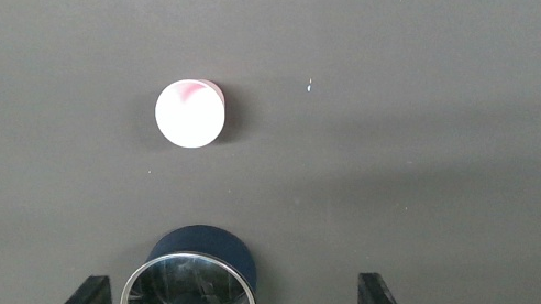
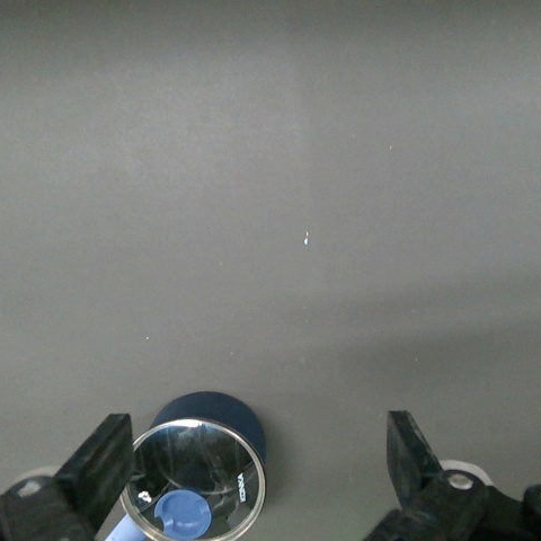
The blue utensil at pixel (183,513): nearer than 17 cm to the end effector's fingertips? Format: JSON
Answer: {"answer": false}
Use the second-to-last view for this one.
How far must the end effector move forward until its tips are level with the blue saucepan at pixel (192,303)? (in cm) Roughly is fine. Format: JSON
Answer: {"answer_cm": 35}
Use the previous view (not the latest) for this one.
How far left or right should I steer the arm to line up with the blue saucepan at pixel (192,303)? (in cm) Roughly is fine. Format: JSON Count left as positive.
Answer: {"left_cm": 8}
